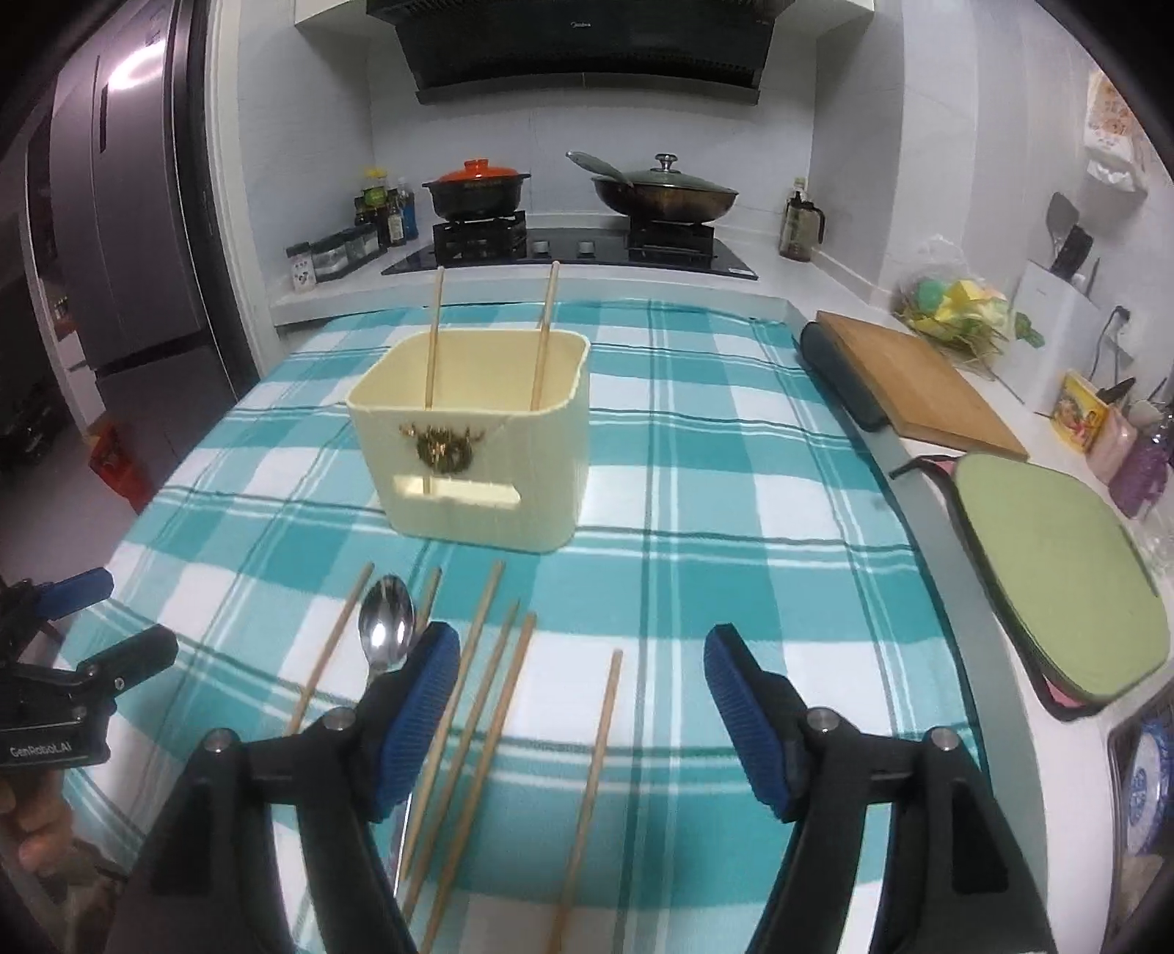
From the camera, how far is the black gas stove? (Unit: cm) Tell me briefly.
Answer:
85.2 centimeters.
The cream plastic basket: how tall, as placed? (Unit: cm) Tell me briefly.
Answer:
I'd say 12.0 centimeters.
